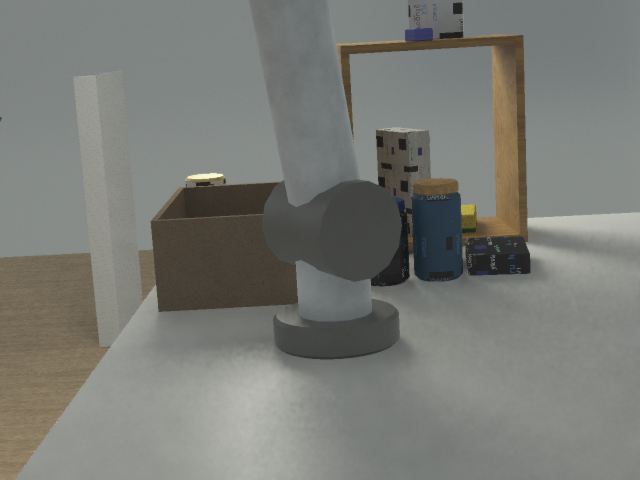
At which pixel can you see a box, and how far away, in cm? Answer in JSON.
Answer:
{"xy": [497, 256], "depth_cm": 154.2}

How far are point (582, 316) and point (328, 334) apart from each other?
1.061 feet

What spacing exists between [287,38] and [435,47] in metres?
0.588

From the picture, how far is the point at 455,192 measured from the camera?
151.7 cm

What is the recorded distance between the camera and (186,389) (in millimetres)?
1131

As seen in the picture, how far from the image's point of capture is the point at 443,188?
1500 mm

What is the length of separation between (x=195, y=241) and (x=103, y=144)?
297.9 cm

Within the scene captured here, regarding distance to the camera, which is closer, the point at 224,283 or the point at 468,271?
the point at 224,283

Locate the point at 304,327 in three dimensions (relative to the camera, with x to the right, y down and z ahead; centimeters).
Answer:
(-1.7, 9.5, 120.7)

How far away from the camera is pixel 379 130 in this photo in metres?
1.823

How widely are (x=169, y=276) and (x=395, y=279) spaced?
1.003 ft

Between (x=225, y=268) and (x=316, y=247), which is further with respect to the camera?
(x=225, y=268)

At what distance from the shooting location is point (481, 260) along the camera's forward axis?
1546mm

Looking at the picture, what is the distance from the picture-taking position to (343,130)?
1.189 meters

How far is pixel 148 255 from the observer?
20.451 ft

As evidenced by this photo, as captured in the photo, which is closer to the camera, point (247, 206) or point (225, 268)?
point (225, 268)

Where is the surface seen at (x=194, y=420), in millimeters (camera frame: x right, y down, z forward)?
(-117, 168, 1040)

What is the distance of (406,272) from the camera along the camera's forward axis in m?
1.526

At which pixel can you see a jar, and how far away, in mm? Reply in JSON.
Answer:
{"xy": [437, 229], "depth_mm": 1508}
